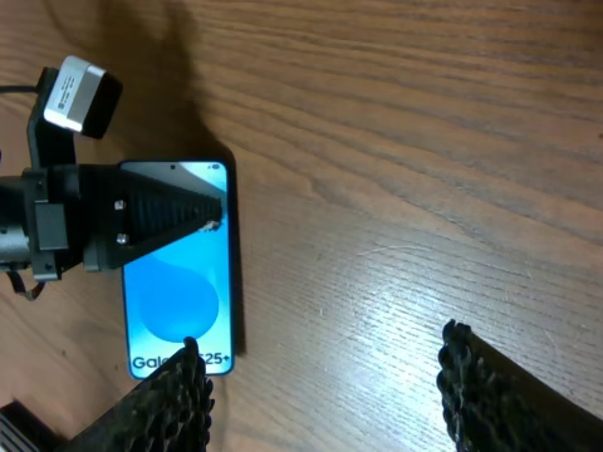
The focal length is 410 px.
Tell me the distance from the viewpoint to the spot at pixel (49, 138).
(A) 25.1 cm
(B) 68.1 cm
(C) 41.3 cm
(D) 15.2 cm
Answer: (A)
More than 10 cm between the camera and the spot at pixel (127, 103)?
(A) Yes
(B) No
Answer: (A)
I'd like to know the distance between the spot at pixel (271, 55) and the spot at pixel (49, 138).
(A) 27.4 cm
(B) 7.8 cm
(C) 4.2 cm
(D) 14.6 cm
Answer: (D)
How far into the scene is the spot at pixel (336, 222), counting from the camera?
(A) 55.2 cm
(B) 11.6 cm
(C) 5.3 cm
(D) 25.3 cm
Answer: (D)
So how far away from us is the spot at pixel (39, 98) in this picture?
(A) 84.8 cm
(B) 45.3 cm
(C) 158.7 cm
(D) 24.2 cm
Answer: (D)
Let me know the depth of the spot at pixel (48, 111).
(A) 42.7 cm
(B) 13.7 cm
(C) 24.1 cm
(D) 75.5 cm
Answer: (C)
